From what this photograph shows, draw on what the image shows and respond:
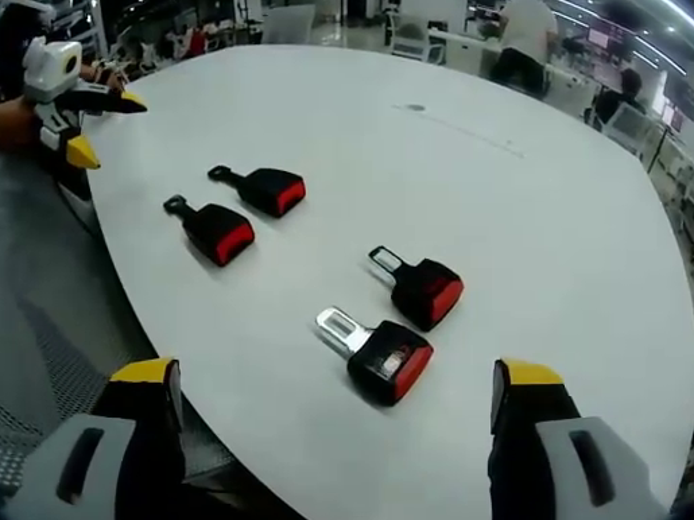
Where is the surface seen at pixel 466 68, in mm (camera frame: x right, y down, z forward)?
(1102, -1666, 1953)

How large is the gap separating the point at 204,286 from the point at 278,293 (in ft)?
0.253

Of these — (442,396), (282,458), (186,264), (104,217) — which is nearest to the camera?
(282,458)

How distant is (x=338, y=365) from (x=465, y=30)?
314.0cm

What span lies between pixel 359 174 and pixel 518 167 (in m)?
0.319

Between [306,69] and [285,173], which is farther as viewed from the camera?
[306,69]

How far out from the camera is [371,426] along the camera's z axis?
183mm

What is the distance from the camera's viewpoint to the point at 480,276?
0.278 m

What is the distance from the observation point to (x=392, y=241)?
306 millimetres

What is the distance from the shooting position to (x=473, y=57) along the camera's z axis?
191.5 centimetres

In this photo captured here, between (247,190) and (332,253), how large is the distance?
13.3 cm

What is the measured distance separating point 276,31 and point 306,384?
1.986 meters

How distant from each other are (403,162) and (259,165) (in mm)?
223

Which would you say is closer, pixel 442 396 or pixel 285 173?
pixel 442 396

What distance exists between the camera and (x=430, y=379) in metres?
0.208

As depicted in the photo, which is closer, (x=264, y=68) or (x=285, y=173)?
(x=285, y=173)

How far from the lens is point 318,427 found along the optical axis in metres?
0.181

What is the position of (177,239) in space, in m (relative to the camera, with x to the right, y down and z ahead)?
(-0.201, -0.023, 0.298)

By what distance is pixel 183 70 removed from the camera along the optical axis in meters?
0.962

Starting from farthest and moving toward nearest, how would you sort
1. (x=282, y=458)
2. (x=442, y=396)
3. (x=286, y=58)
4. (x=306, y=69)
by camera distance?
1. (x=286, y=58)
2. (x=306, y=69)
3. (x=442, y=396)
4. (x=282, y=458)

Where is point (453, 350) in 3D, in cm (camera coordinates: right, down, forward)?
(9.1, 7.8, 22.4)

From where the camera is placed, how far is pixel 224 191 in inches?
14.11

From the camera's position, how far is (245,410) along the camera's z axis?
0.185 meters
